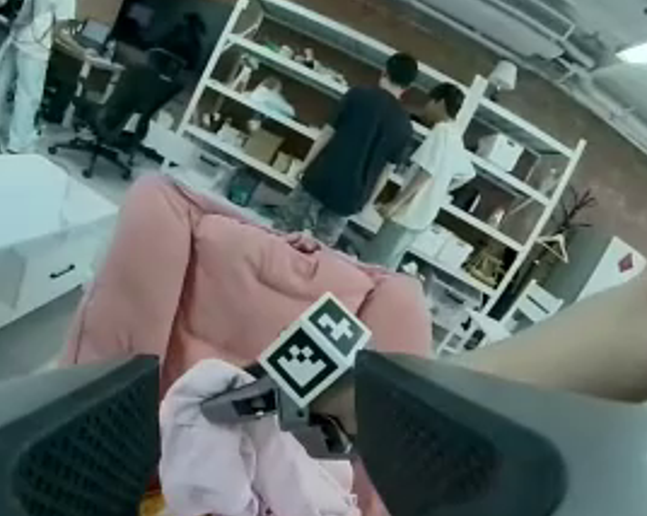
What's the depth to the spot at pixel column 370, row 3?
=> ~312.4 centimetres
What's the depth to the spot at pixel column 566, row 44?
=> ~270.6 centimetres
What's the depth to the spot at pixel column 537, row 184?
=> ~329.1 centimetres
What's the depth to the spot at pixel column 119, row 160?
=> ~286.0 centimetres
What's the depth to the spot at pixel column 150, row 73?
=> ~210.5 centimetres
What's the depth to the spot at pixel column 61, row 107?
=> ~283.5 centimetres
